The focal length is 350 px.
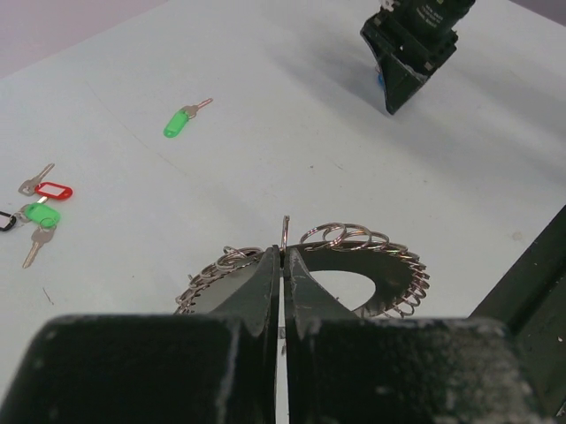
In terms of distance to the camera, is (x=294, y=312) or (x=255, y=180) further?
(x=255, y=180)

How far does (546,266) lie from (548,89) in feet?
0.953

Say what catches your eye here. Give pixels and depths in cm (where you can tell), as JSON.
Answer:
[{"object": "large grey coiled-wire keyring", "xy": [354, 237]}, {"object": "pale table", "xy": [265, 159], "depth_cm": 45.5}, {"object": "bright green plastic tag", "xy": [179, 123], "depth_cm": 48.2}]

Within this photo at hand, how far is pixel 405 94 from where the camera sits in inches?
17.32

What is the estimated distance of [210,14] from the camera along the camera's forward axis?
0.606 m

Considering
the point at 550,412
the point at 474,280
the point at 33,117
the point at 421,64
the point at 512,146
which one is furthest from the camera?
the point at 33,117

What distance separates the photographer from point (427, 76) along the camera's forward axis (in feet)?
1.352

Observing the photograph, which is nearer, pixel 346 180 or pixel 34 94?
pixel 346 180

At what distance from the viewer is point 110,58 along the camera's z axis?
55.4 centimetres

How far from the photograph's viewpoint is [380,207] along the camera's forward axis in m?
0.419

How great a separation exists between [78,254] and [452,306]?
41.9 centimetres

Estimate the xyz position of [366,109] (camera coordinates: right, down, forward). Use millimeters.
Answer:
(115, -152, 494)

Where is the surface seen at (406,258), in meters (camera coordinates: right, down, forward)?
(0.063, 0.023, 0.182)

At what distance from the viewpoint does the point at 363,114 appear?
0.490m

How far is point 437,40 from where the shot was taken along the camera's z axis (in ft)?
1.276

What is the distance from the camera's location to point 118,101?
0.510 meters

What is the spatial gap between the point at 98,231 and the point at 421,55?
17.05 inches

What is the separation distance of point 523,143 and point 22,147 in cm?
68.6
